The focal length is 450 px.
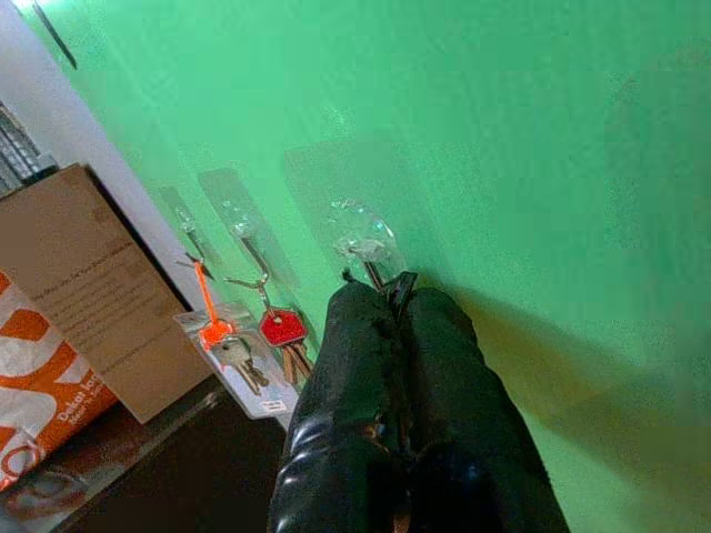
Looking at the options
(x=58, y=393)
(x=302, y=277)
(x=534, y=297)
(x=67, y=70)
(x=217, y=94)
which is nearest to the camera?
(x=534, y=297)

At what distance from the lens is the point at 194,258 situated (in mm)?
354

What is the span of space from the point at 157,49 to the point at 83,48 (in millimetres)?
108

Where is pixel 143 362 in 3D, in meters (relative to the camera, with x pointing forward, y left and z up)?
(0.744, 0.350, -0.168)

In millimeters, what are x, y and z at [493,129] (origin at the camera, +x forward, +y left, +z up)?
(67, -21, 20)

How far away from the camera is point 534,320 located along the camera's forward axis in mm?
85

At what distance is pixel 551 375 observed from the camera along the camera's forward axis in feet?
0.299

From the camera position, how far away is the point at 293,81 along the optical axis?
0.325 ft

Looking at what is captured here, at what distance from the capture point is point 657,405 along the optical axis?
0.251 feet

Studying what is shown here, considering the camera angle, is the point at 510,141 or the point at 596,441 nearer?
the point at 510,141

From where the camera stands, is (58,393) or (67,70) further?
(58,393)

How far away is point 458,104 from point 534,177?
1.6 centimetres

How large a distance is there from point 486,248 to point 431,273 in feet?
0.065

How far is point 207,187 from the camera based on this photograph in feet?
0.670

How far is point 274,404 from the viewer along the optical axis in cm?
33.0

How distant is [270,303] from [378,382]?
0.181 m

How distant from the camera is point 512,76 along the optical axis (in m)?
0.061

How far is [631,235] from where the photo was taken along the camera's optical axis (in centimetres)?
6.2

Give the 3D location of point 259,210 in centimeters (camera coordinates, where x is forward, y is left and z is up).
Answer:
(16.7, 3.6, 1.9)

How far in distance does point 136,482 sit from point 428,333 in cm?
80.1

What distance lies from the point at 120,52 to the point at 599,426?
0.703 feet

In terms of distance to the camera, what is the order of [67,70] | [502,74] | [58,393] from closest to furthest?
[502,74], [67,70], [58,393]

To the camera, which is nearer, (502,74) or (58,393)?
(502,74)
